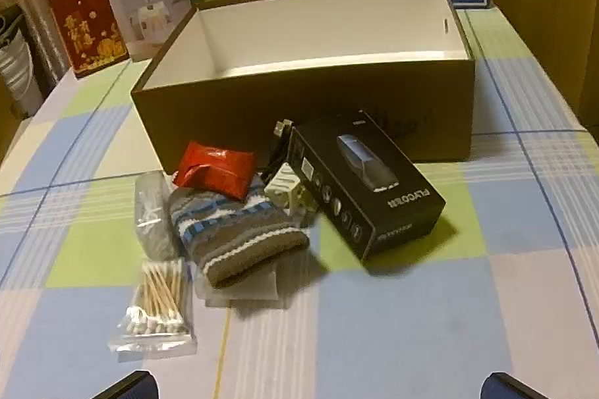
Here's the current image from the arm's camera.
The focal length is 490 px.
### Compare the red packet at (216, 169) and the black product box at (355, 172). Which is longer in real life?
black product box

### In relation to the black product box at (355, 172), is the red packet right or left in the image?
left

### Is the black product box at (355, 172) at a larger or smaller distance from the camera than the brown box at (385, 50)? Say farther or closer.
closer

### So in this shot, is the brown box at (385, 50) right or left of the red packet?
right

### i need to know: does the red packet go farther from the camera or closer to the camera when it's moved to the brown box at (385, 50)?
farther

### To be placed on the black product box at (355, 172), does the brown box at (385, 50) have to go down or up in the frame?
down

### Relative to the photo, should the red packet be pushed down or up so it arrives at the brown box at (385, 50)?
up

